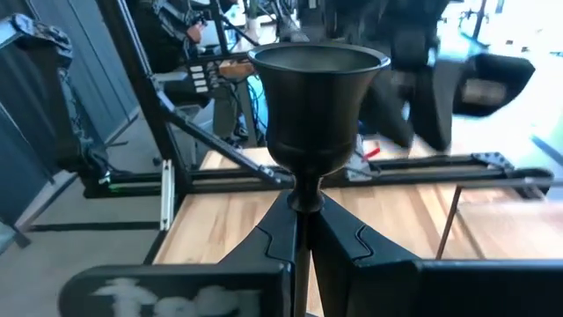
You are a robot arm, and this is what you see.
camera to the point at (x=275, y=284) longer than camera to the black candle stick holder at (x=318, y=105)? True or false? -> false
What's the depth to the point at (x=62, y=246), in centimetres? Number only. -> 171.6
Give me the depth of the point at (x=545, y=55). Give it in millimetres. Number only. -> 2987
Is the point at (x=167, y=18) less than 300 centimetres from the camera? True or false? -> true
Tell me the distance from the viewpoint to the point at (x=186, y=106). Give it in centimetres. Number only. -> 206.2
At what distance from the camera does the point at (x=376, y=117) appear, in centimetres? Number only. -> 19.3
